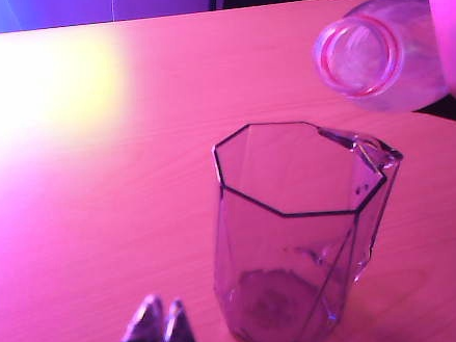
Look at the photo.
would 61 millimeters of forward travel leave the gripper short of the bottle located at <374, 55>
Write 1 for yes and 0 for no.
1
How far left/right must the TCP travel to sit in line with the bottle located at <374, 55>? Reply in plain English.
Centering the tool tip on the bottle located at <374, 55> calls for a sideways translation of 76 millimeters to the right.
